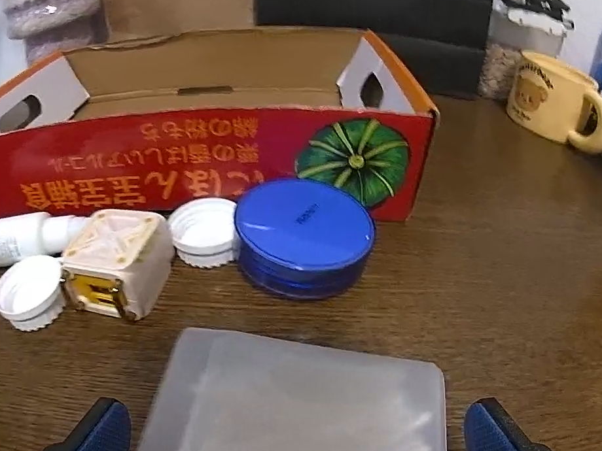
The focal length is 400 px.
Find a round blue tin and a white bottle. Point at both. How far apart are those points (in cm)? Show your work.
Round blue tin: pixel (305, 238), depth ≈ 17.2 cm
White bottle: pixel (10, 241), depth ≈ 17.9 cm
Difference in the image plane ≈ 16.1 cm
Depth difference = 17.9 - 17.2 = 0.7 cm
Distance = √(difference in the image plane² + depth difference²) = √(16.1² + 0.7²) = 16.1 cm
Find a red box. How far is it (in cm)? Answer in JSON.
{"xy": [174, 166], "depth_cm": 19.7}
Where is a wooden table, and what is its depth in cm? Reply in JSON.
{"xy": [534, 297], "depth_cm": 19.1}
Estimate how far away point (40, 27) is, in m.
0.332
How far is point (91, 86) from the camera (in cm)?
35.9
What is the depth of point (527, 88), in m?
0.336
